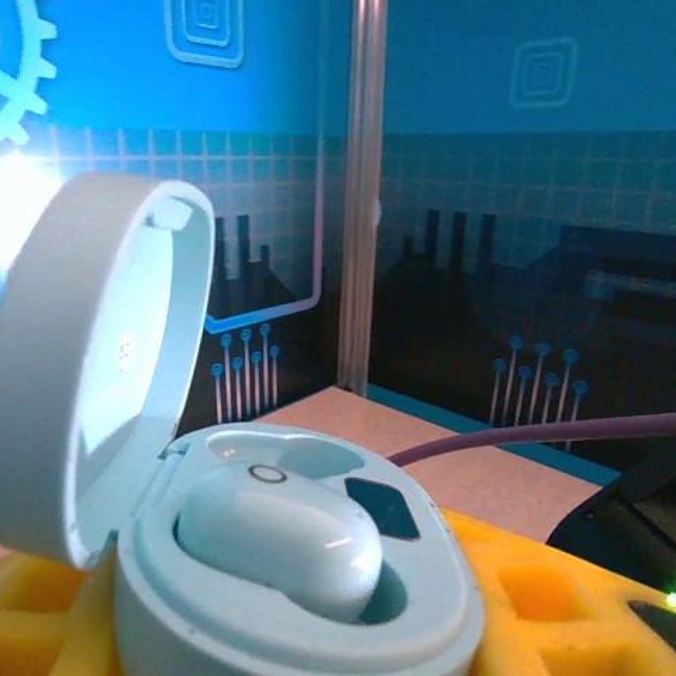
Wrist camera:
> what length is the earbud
0.021 meters
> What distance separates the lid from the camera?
0.046 meters
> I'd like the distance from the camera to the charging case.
0.047 meters
